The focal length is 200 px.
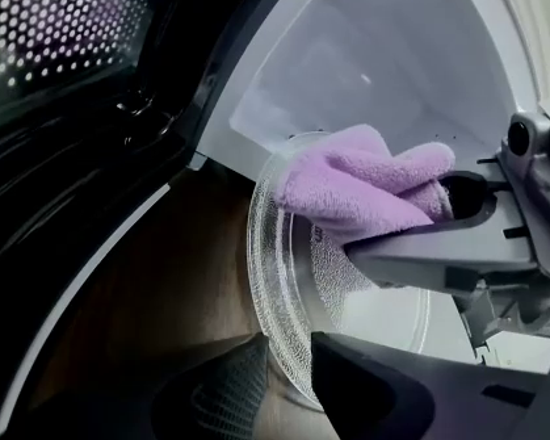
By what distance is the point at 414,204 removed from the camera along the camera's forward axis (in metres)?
0.10

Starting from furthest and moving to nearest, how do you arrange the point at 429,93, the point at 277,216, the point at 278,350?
the point at 429,93
the point at 277,216
the point at 278,350

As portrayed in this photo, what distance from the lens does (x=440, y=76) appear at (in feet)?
0.70

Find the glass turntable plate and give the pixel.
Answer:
(290, 293)

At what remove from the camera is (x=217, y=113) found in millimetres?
122

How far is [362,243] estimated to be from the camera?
0.11 metres

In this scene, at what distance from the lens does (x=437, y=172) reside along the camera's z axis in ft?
0.29

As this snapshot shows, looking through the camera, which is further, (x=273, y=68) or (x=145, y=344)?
(x=273, y=68)

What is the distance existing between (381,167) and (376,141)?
0.112 feet

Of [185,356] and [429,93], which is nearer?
[185,356]

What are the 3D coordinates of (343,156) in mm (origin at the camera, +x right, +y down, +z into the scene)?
(34, -32, 94)

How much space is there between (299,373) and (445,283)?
0.09 metres

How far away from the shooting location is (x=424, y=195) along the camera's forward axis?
0.10 meters

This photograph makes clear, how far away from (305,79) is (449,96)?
9.66 inches

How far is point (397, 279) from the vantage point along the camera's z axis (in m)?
0.10

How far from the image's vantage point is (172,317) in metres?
0.09

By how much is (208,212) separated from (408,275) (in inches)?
5.15

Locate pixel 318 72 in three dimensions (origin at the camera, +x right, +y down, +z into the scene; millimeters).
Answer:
(74, -266, 312)
